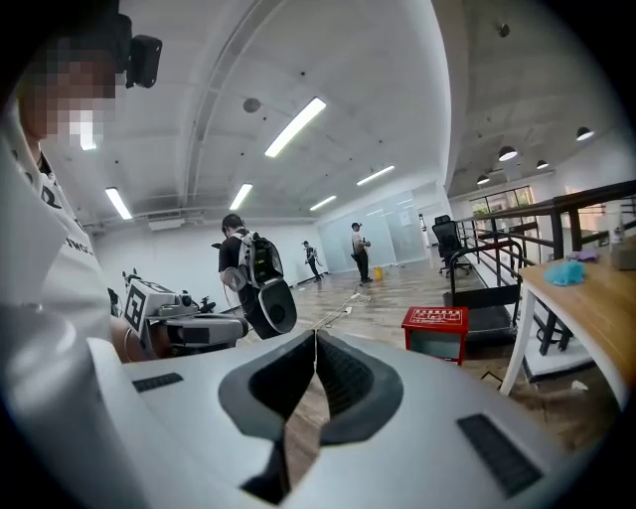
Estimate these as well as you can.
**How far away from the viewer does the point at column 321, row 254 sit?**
Around 6.882 meters.

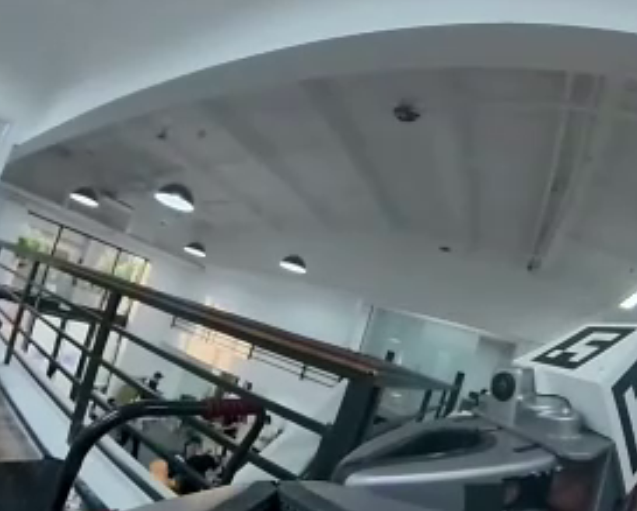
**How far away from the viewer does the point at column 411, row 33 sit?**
Around 1.267 meters.

